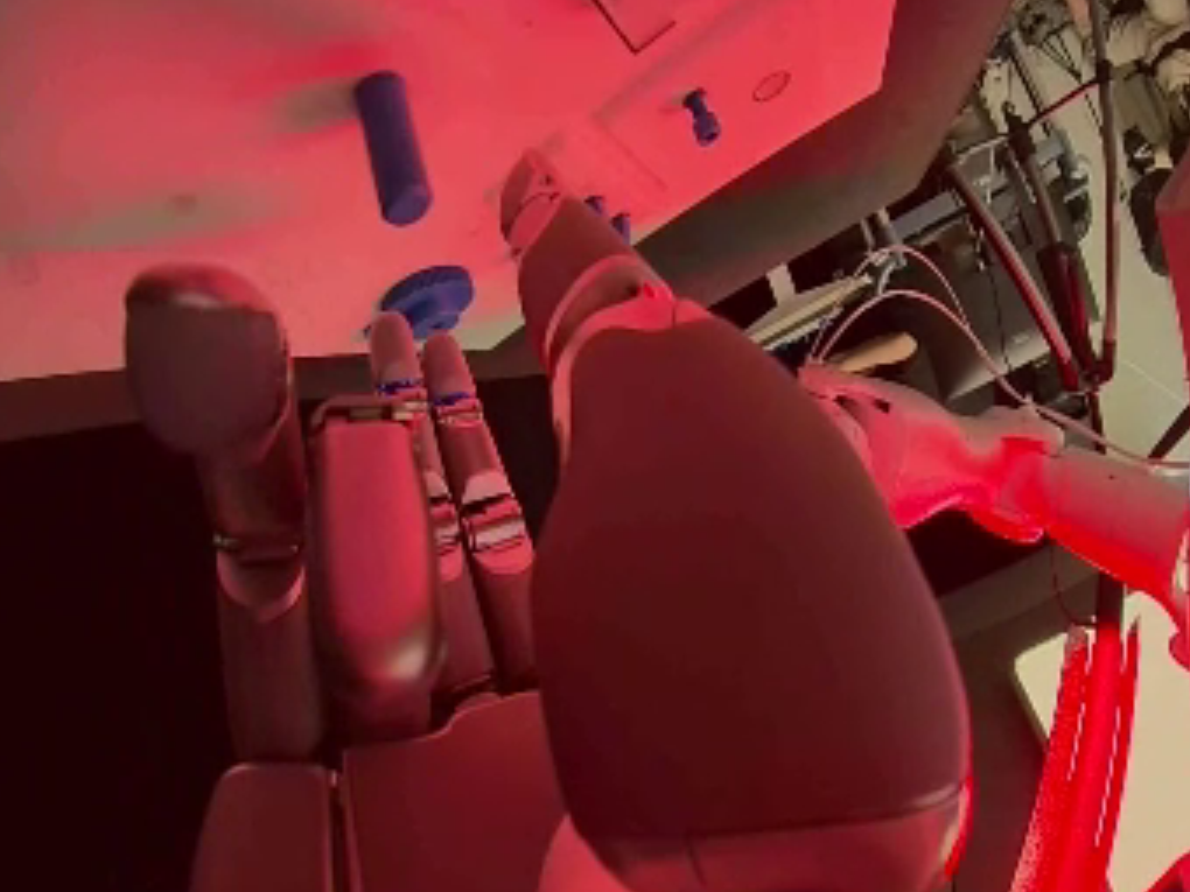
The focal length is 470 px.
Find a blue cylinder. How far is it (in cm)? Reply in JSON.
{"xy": [383, 99], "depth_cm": 12.2}
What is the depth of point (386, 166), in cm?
11.9
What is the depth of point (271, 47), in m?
0.10
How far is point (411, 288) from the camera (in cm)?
26.0
